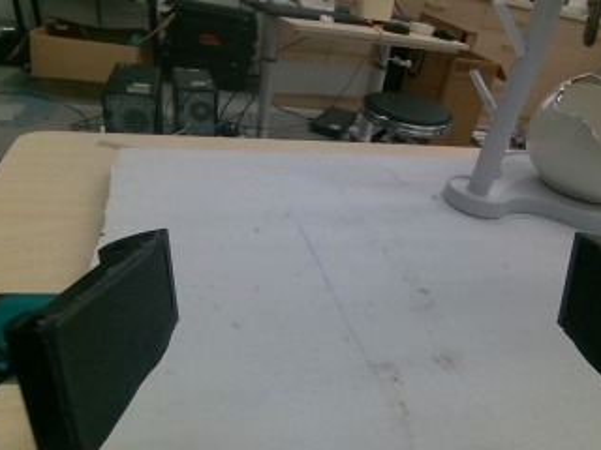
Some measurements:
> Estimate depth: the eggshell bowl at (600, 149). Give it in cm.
34.2
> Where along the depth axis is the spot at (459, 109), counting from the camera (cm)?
221.8
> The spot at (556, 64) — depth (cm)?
286.2
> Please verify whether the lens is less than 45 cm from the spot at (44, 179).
yep
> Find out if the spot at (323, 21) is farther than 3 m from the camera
nope
